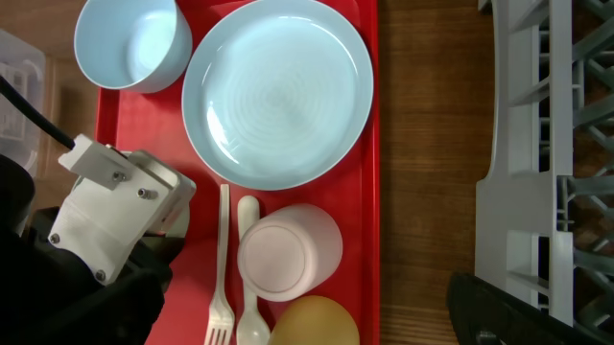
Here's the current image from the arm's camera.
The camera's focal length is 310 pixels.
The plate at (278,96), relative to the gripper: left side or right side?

left

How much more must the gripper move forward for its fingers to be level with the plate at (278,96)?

about 0.238 meters

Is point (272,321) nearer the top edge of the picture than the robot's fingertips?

no

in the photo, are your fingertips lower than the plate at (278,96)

yes

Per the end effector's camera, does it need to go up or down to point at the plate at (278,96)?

up

